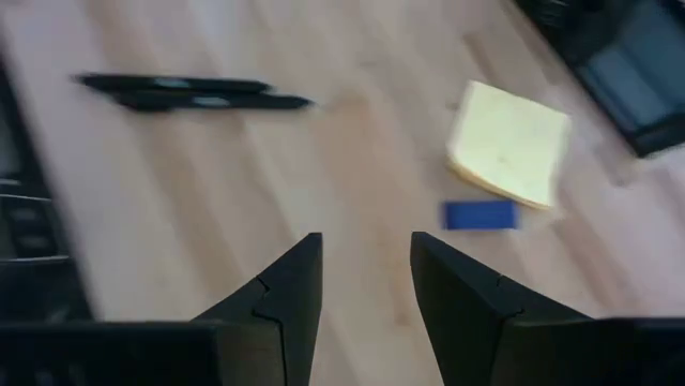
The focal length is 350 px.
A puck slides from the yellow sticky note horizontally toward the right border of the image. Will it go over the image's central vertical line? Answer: no
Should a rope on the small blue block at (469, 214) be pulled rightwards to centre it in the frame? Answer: no
